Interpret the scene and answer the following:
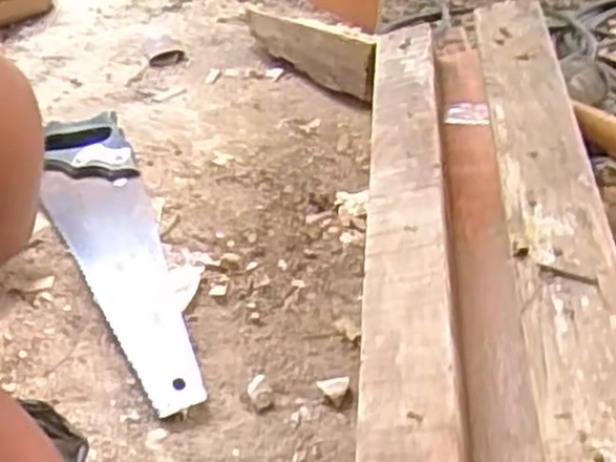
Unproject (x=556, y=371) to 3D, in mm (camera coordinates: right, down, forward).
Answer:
(157, 89, 521)

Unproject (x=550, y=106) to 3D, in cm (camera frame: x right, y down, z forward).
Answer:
(23.0, -11.8, 78.0)

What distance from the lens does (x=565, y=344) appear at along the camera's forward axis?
538mm

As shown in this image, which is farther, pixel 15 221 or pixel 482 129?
pixel 482 129

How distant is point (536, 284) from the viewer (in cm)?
59.4

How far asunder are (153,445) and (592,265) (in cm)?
34.9

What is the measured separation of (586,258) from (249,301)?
30.0cm

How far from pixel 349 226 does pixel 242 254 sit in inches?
4.54

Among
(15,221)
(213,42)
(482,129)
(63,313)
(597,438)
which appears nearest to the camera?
(15,221)

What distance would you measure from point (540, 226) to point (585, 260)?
51 millimetres

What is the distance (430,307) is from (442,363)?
0.056 metres

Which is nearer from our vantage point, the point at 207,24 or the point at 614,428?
the point at 614,428

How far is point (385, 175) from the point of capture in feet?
2.453

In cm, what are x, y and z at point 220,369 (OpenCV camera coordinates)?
(-7.3, 11.6, 67.9)

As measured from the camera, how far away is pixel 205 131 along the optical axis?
1.000 meters

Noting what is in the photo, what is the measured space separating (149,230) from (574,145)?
421 millimetres

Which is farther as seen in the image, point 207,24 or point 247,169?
point 207,24

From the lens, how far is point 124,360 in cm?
68.2

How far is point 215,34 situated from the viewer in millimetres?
1273

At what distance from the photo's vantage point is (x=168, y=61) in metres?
1.193

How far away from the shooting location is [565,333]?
0.546 metres

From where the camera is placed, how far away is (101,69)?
3.899ft

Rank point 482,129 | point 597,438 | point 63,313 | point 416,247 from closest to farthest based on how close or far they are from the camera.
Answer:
1. point 597,438
2. point 416,247
3. point 63,313
4. point 482,129
